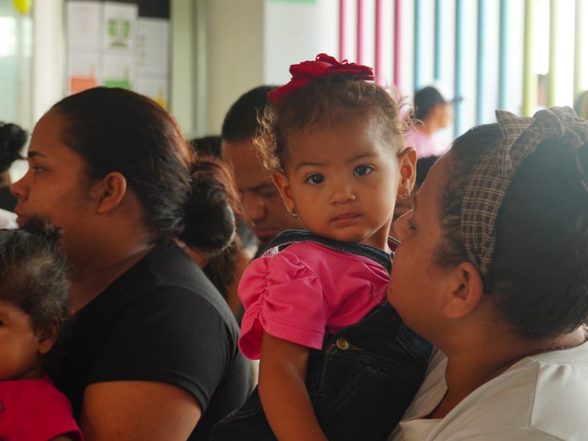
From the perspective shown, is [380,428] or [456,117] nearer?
[380,428]

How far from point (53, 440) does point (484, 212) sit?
0.88 m

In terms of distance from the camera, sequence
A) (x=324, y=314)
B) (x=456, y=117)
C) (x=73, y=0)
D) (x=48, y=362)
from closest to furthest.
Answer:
(x=324, y=314) → (x=48, y=362) → (x=456, y=117) → (x=73, y=0)

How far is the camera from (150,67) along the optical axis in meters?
6.62

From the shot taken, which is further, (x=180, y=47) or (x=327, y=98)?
(x=180, y=47)

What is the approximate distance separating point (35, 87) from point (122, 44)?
0.87m

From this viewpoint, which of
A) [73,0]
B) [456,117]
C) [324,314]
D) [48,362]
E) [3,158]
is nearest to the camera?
[324,314]

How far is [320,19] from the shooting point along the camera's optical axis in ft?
19.7

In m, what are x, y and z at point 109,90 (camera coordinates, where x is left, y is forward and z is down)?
(0.43, 1.83, -0.30)

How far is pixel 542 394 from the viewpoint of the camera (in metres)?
1.02

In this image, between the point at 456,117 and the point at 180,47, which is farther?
the point at 180,47

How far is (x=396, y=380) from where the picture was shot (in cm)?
134

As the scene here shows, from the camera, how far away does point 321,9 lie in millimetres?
6030

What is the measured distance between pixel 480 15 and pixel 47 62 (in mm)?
3408

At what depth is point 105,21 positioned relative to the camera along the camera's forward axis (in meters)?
6.51

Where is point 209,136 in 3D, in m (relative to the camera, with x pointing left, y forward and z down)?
(0.31, 2.92, -0.31)

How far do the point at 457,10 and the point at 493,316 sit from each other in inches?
178

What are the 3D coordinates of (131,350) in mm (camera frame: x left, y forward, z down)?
(314, 1522, 252)

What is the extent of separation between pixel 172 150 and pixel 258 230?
18.0 inches

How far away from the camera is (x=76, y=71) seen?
21.3ft

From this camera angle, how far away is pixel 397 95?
5.03ft

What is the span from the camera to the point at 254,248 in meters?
3.33

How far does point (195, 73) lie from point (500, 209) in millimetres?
5817
